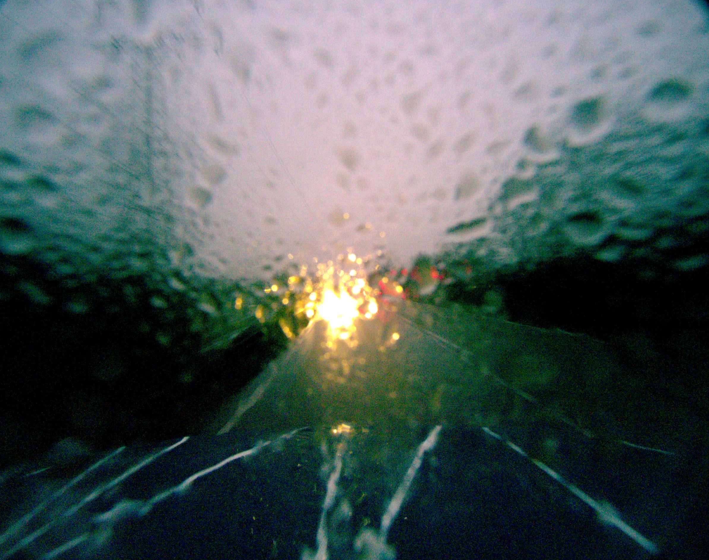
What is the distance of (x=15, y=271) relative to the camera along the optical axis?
4.69 meters

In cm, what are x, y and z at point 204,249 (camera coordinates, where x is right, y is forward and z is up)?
(-595, 1060, 120)

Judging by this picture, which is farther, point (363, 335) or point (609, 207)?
point (609, 207)

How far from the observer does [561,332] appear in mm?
8659

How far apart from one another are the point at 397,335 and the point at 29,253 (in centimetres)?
867

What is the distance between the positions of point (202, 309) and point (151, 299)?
1.52 meters

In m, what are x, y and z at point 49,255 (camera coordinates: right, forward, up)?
(-6.17, 5.33, 0.48)

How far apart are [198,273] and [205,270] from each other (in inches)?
46.8

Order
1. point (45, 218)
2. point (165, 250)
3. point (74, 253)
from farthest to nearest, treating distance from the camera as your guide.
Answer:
point (165, 250) → point (74, 253) → point (45, 218)

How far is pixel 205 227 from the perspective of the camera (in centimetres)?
1061

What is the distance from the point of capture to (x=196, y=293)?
9.06 metres

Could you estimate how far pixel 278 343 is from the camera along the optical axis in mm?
8605

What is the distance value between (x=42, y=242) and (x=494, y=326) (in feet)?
42.0

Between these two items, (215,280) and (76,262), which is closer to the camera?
(76,262)

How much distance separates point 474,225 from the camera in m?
32.0

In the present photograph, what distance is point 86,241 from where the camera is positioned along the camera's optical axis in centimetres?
568

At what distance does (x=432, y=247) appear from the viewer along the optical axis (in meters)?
22.5

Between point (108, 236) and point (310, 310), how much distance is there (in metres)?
15.4

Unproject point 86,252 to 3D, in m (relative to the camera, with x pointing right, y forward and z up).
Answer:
(-5.67, 5.60, 0.57)

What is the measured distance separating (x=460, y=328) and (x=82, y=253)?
11.5 metres

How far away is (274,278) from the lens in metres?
32.1

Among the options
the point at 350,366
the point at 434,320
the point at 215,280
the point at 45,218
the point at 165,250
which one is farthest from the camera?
the point at 434,320

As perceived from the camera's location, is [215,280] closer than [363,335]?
No
